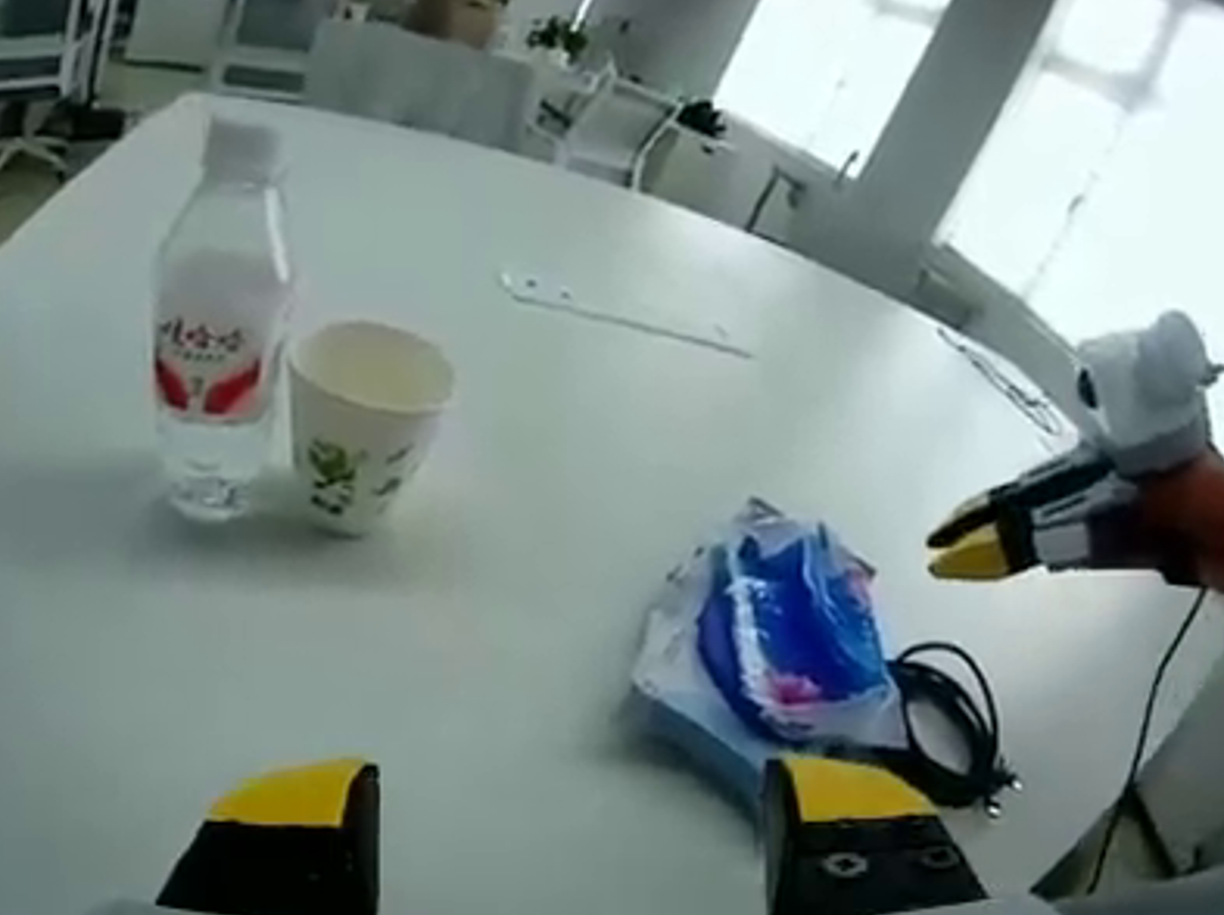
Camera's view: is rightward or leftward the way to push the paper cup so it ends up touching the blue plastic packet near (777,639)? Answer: Rightward.
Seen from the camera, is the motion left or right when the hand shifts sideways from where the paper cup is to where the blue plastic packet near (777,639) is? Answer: Right.
